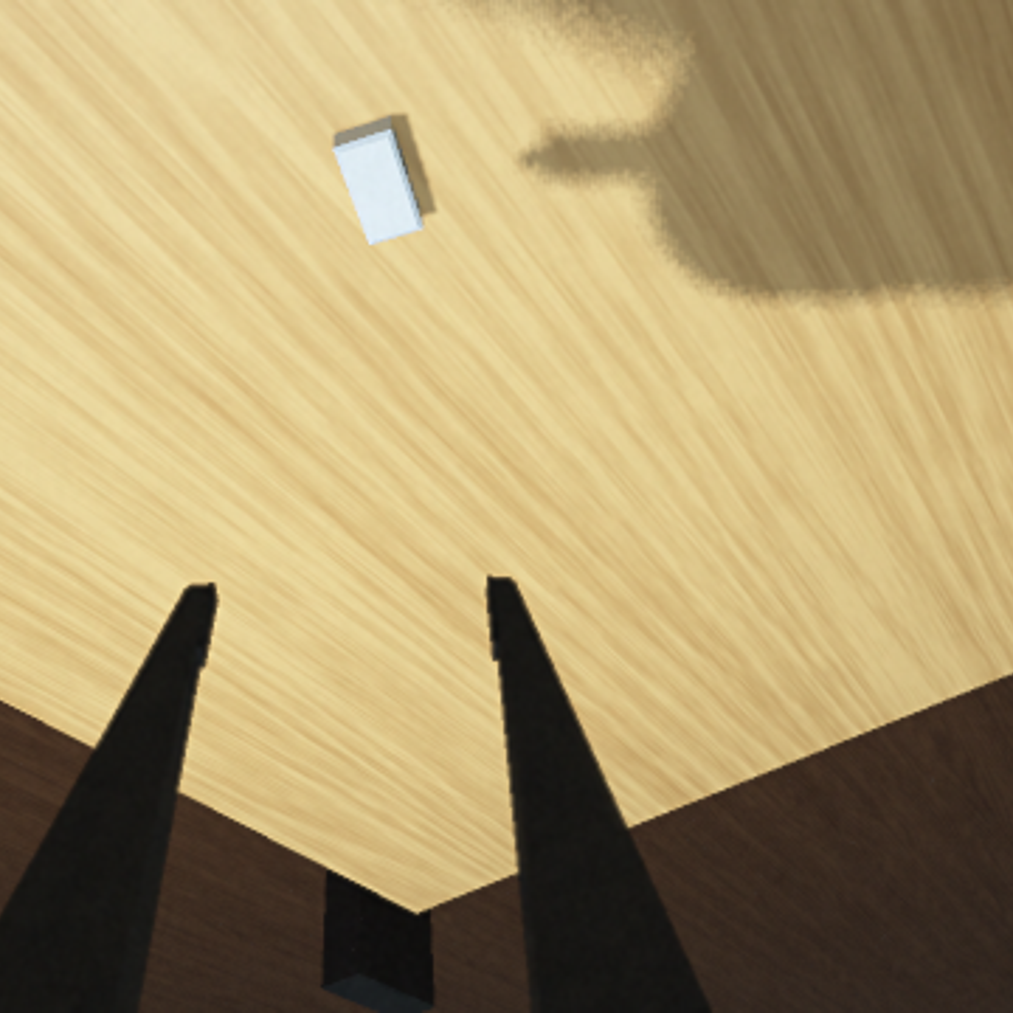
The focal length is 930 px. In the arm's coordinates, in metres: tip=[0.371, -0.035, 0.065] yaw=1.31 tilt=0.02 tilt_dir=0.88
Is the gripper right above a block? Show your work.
Block: pixel (378, 181)
Spot straight below the gripper: (361, 177)
Gap right in the picture ≈ 0.004 m
Gap up in the picture ≈ -0.001 m
Picture right, in the arm's axes = (cos(yaw), sin(yaw)) = (cos(1.31), sin(1.31)) = (0.258, 0.966)
Picture up, in the arm's axes = (-sin(yaw), cos(yaw)) = (-0.966, 0.258)
Move = gap right × picture right + gap up × picture up = 0.004 × (0.258, 0.966) + (-0.001) × (-0.966, 0.258) = (0.002, 0.004) m
Target = tip + move = (0.371, -0.035) + (0.002, 0.004) = (0.373, -0.031) m
Length of the move = √(0.002² + 0.004²) = 0.004 m
Lined up (within 0.02 m)? 0.004 < 0.02, so yes
